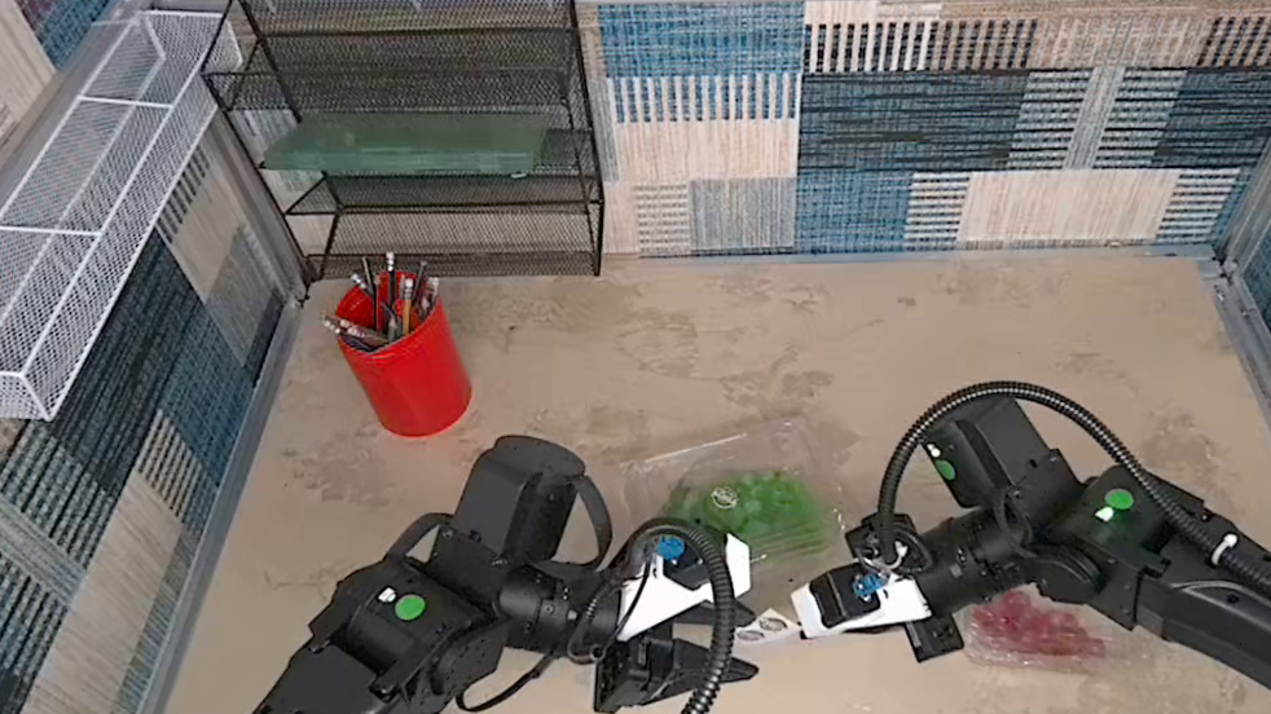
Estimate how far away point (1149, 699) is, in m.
0.884
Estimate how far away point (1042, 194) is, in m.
1.215
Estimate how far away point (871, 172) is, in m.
1.183
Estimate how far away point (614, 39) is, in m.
1.036
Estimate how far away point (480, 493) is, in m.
0.564
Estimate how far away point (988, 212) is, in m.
1.230
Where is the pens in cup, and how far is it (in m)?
(387, 307), 1.013 m
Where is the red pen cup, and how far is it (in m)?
(397, 340), 0.972 m
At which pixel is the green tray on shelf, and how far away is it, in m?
(339, 144), 1.000 m
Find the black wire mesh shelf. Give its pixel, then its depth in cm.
(383, 122), 109.2 cm
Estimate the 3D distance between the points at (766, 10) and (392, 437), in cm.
61.0
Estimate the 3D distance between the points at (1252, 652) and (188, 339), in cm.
100.7
